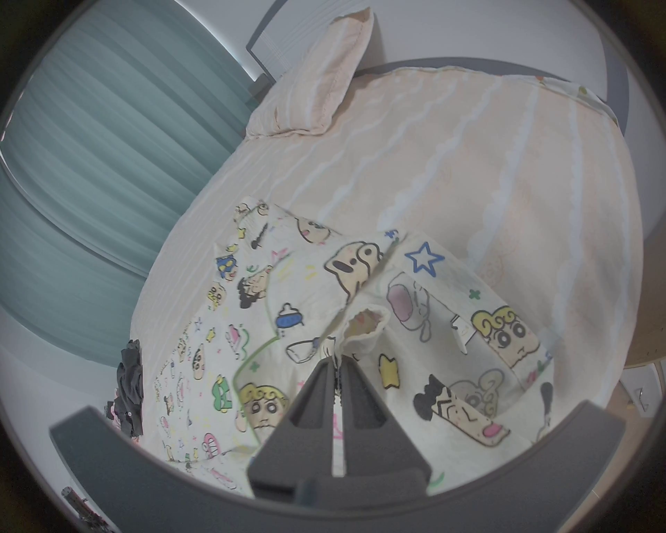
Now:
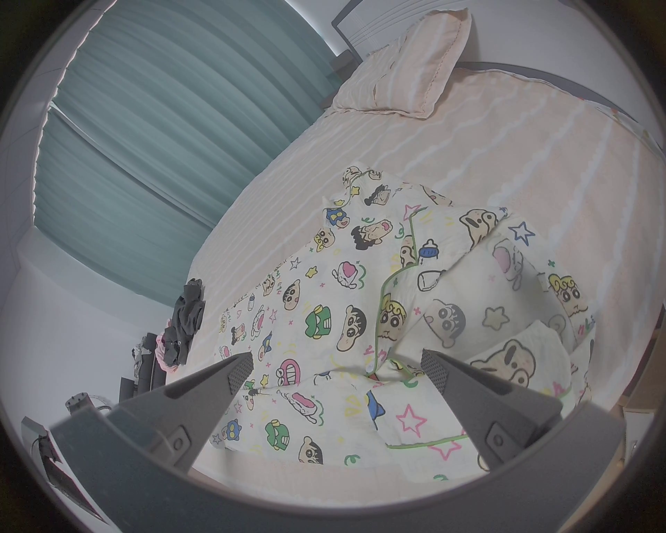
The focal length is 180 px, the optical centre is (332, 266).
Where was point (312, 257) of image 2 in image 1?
[210, 318]
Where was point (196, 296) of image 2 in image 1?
[134, 361]
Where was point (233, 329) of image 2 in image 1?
[165, 398]
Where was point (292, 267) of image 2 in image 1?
[196, 328]
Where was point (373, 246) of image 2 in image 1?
[257, 301]
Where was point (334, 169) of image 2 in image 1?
[235, 206]
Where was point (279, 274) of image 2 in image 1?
[188, 337]
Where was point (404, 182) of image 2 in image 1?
[282, 217]
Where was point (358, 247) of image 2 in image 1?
[242, 304]
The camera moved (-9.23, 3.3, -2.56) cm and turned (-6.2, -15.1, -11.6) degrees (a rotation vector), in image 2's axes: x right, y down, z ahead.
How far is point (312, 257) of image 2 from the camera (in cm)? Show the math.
Match in image 1: (210, 318)
Lens distortion: too large to triangulate
Depth by eye ≈ 30.7 cm
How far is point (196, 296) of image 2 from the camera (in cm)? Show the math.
Match in image 1: (134, 361)
Lens distortion: too large to triangulate
Depth by eye ≈ 64.2 cm
